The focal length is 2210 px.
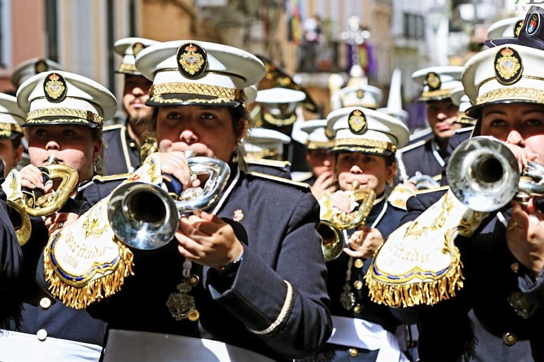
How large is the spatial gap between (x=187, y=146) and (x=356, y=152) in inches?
211

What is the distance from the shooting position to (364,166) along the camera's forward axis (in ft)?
41.0

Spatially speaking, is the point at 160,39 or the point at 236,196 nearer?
the point at 236,196

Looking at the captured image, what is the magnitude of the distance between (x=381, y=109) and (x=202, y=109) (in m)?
21.7

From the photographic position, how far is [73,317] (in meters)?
8.77

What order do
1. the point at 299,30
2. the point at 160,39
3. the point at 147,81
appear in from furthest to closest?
1. the point at 299,30
2. the point at 160,39
3. the point at 147,81

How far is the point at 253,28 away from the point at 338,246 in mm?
51929

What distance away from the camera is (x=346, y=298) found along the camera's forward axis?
1145 centimetres

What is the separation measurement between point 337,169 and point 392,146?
13.6 inches

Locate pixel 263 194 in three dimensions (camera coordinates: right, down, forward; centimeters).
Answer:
(-3, 5, 756)

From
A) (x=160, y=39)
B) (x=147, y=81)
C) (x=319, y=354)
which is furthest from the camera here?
(x=160, y=39)

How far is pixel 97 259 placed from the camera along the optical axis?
696 cm

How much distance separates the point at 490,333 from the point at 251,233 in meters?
0.86

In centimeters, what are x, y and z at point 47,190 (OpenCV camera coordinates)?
(-88, 4, 869)

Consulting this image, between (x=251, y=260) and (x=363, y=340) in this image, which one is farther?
(x=363, y=340)

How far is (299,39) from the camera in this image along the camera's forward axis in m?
78.7

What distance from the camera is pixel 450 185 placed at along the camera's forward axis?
649 cm

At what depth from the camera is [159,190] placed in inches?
251

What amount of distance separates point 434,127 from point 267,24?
158 ft

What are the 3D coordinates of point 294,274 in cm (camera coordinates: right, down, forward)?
(7, 30, 711)

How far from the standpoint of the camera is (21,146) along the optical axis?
12419mm

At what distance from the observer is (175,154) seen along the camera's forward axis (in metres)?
6.84

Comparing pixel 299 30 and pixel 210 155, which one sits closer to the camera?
pixel 210 155
